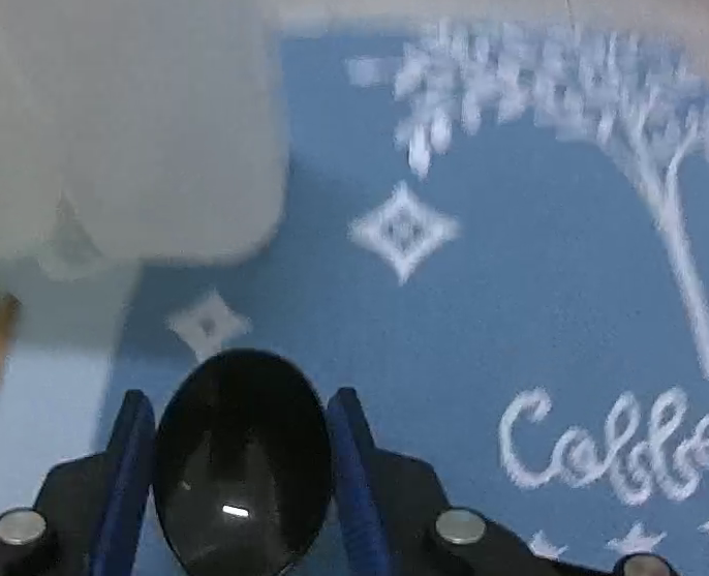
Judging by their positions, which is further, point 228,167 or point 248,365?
point 228,167

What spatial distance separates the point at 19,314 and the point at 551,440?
0.535 ft

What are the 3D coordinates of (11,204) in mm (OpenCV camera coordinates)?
(-106, -26, 176)

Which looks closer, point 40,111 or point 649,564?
point 649,564

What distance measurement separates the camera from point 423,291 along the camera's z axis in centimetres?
18.5

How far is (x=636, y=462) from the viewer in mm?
153

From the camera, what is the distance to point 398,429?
161 mm

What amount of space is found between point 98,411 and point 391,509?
0.346ft

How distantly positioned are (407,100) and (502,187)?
0.177 feet

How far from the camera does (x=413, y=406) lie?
0.540ft

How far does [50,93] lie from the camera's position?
133mm

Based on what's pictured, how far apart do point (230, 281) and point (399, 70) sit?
0.381 ft

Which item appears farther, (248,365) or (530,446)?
(530,446)

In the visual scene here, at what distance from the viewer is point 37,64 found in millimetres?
125

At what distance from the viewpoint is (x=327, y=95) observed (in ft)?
0.776

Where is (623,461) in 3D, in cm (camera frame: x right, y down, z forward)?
(7.3, 4.6, 15.3)

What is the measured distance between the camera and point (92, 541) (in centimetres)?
7.7

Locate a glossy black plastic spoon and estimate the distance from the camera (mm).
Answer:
[241, 479], 115 mm
